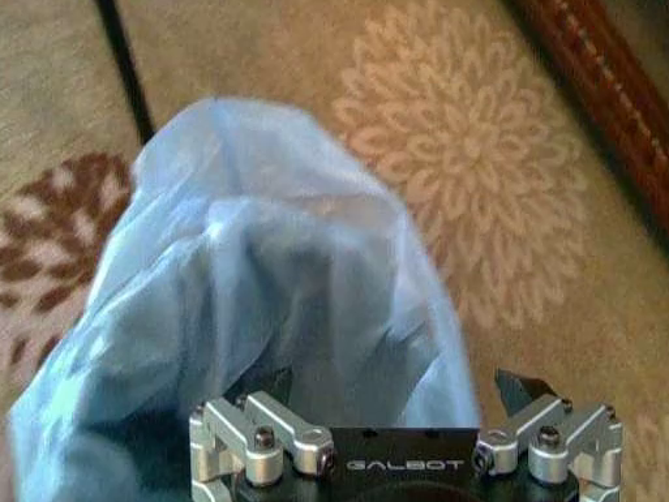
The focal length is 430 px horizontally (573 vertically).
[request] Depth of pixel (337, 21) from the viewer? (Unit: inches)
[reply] ~26.2 in
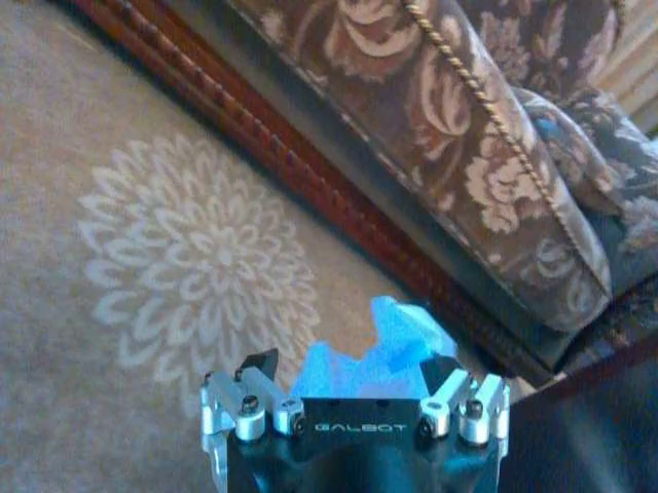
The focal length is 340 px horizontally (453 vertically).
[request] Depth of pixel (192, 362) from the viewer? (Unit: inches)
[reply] ~19.7 in
